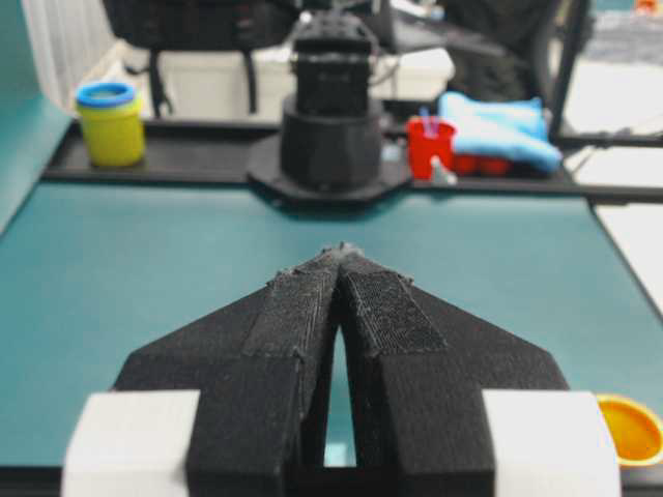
1. What depth does the camera see the yellow tub at <110, 124> at?
around 87.9 cm
2. What's the distance from my viewpoint to the spot at <150, 221>?
around 78.0 cm
3. Need depth of the spot at <139, 299> from the camera.
around 64.2 cm
